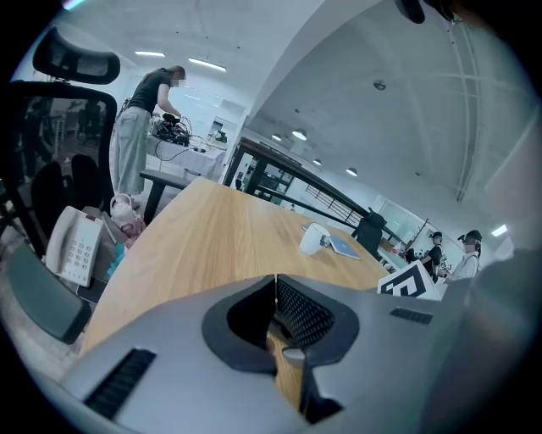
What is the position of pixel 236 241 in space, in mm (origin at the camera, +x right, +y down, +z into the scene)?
(-88, 66, 307)

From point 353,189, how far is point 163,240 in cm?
683.7

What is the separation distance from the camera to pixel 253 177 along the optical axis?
77.1 cm

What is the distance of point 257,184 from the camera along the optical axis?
0.80 meters

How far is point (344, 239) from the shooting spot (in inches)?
31.06

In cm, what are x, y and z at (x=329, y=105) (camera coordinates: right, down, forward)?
(154.9, -297.3, 266.8)

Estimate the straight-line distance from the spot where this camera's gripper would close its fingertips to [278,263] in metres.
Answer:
0.21

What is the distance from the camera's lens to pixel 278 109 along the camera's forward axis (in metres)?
3.94

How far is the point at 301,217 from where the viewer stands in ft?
2.42

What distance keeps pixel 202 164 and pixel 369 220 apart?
1.75 metres

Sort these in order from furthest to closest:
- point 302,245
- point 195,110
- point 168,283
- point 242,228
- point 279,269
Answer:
point 195,110 > point 302,245 > point 242,228 > point 279,269 > point 168,283

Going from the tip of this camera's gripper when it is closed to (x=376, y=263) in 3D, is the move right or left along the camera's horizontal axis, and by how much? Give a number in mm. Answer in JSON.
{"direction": "right", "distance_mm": 695}

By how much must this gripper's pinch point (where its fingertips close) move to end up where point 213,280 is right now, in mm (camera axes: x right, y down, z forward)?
(-106, 58, 80)

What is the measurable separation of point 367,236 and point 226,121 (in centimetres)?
559.4

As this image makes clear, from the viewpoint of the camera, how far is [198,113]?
10.398 feet

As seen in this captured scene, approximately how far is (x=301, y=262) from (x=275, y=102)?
5.08 m

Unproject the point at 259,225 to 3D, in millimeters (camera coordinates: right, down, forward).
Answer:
(-42, 38, 429)

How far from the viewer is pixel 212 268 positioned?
0.21 m

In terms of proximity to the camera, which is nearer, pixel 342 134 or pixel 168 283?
pixel 168 283

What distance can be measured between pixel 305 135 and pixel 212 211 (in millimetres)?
4452

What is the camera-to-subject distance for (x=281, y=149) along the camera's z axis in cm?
624.9

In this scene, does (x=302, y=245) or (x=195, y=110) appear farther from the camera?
(x=195, y=110)

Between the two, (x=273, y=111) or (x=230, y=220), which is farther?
(x=273, y=111)

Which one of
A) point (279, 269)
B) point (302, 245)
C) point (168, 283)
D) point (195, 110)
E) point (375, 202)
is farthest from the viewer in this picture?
point (375, 202)

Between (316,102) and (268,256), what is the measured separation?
14.070 ft

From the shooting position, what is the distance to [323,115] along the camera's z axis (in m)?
3.21

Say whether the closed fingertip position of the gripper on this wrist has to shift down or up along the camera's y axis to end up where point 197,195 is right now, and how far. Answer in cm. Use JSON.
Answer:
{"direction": "up", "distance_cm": 12.0}
